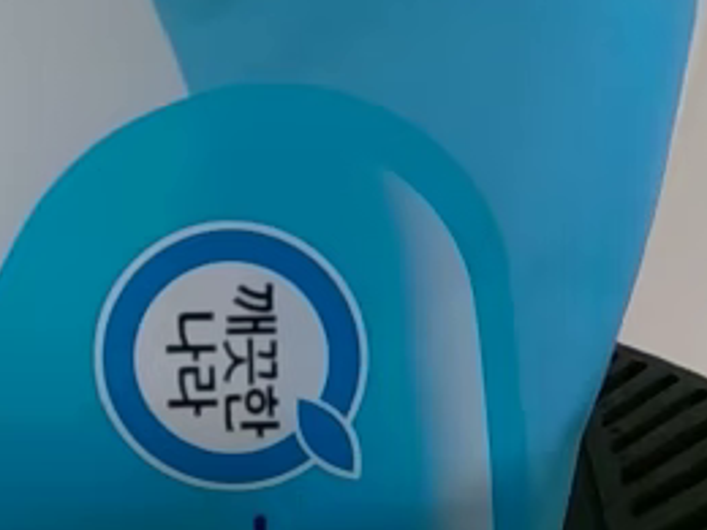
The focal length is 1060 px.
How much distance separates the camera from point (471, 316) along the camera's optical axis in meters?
0.083

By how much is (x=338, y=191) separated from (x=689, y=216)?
0.092 m

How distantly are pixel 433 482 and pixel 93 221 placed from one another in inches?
1.31

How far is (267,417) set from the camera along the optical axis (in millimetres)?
82

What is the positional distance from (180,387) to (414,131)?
0.026 m

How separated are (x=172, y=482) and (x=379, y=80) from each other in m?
0.035

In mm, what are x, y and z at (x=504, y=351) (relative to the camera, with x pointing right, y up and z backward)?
(12, -7, -84)

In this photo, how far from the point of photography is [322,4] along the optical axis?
81mm

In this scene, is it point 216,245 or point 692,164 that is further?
point 692,164

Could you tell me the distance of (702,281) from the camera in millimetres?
158

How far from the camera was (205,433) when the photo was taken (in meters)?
0.082

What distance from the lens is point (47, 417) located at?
82 mm

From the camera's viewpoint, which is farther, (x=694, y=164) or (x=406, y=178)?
(x=694, y=164)

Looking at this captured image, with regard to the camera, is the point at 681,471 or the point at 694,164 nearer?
the point at 681,471

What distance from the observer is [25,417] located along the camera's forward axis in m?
0.082

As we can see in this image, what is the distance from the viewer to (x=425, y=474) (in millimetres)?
84

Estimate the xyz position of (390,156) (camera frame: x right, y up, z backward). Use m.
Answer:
(0.003, 0.008, -0.080)

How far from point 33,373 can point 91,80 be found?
23 millimetres

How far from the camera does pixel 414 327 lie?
0.269 feet

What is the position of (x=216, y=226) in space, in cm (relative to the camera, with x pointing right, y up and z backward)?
(-1.0, 0.3, -8.0)
